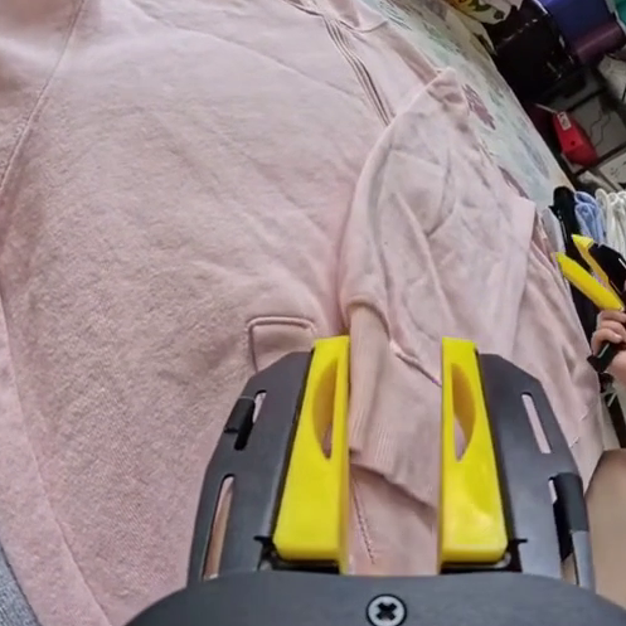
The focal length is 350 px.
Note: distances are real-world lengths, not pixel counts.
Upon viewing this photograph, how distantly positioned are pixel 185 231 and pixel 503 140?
42.65 inches

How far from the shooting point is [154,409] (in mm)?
202

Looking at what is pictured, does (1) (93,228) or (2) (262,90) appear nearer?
(1) (93,228)

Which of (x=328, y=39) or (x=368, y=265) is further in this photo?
(x=328, y=39)

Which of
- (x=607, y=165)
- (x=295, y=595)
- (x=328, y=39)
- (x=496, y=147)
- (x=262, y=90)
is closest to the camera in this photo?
(x=295, y=595)

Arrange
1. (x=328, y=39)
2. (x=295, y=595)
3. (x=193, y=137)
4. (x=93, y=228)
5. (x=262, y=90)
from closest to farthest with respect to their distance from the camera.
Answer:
1. (x=295, y=595)
2. (x=93, y=228)
3. (x=193, y=137)
4. (x=262, y=90)
5. (x=328, y=39)

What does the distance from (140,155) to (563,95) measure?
3418mm

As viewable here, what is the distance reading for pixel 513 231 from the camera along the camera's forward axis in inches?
22.96

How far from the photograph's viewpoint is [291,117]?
360 mm

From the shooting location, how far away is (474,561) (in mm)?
54

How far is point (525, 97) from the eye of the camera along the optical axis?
217.3 centimetres

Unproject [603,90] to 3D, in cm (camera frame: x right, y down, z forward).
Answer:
(227.2, -196.0, 194.8)

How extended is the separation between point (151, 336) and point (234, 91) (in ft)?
0.858

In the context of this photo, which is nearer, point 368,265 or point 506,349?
point 368,265

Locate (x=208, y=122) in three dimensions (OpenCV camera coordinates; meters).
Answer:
(-0.100, -0.168, 0.293)

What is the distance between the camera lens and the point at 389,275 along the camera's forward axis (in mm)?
346

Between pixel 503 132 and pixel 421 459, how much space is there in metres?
1.147

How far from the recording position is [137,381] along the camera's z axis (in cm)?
20.2

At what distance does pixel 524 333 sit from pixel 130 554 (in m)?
0.536

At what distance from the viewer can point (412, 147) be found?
46.4 cm

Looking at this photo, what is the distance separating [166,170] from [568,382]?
639 millimetres

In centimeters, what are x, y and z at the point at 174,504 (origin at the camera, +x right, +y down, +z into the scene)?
(-8.7, 10.9, 18.8)

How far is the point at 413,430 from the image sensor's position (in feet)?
0.945
